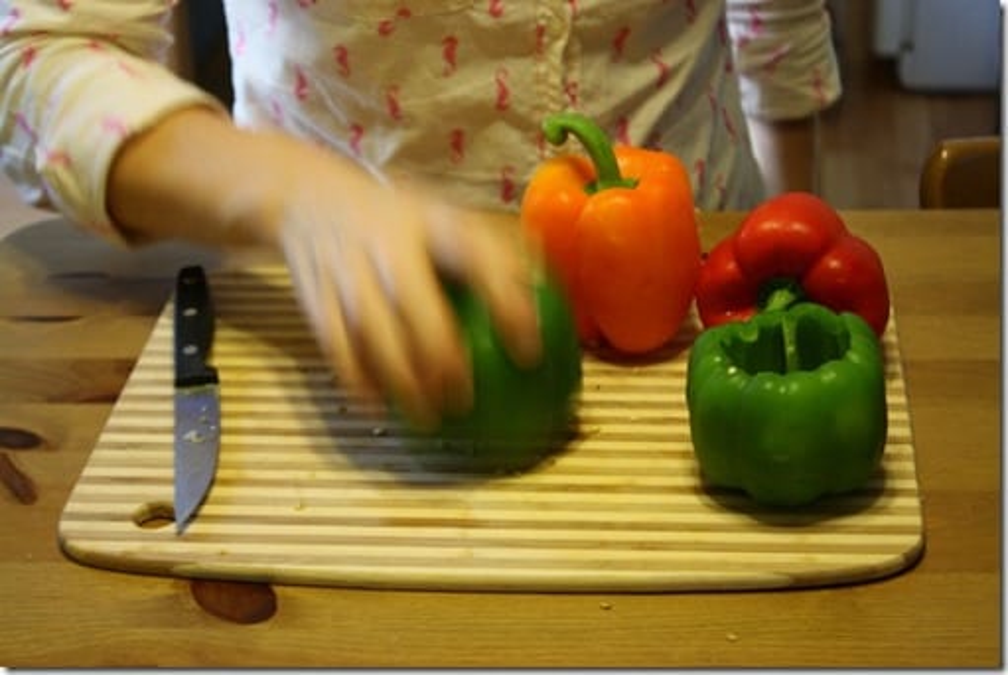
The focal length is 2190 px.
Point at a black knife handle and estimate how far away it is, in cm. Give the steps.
Pixel: (194, 328)
Opposite edges: (192, 265), (194, 385)
Apparent size = √((194 − 192)² + (385 − 265)²) = 120 px
Real size ≈ 6.6 cm
Distance from the camera = focal length × real size / apparent size = 2190 × 6.6 / 120 = 120.5 cm
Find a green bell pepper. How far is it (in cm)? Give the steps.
Pixel: (788, 403)
Opposite edges: (691, 421), (884, 385)
Apparent size = √((884 − 691)² + (421 − 385)²) = 196 px
Real size ≈ 9.2 cm
Distance from the camera = focal length × real size / apparent size = 2190 × 9.2 / 196 = 102.8 cm
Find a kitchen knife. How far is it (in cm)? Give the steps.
Pixel: (194, 395)
Opposite edges: (180, 533), (194, 265)
Apparent size = √((194 − 180)² + (533 − 265)²) = 268 px
Real size ≈ 14.0 cm
Distance from the camera = focal length × real size / apparent size = 2190 × 14.0 / 268 = 114.4 cm
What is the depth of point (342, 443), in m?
1.10
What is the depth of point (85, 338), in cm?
122.1
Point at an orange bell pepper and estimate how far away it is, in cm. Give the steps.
Pixel: (616, 235)
Opposite edges: (569, 113), (657, 346)
Apparent size = √((657 − 569)² + (346 − 113)²) = 249 px
Real size ≈ 13.3 cm
Distance from the camera = focal length × real size / apparent size = 2190 × 13.3 / 249 = 117.0 cm
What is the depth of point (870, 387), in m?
1.03
